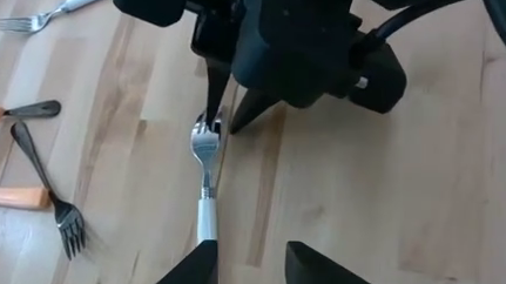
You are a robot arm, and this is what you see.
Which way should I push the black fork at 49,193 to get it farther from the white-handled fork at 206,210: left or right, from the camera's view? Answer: left
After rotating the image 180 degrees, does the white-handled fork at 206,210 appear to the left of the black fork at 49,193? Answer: yes
